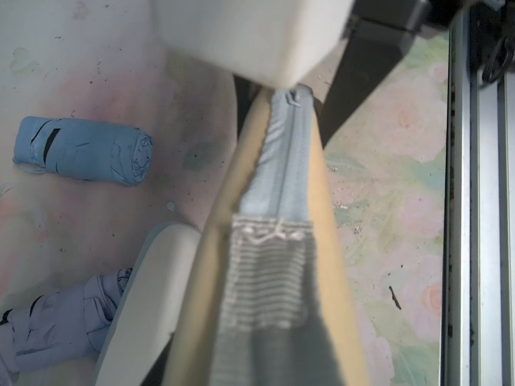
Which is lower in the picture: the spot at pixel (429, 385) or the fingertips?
the spot at pixel (429, 385)

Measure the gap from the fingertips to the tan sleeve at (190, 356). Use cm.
approx. 4.3 centimeters

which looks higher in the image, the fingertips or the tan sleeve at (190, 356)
the fingertips

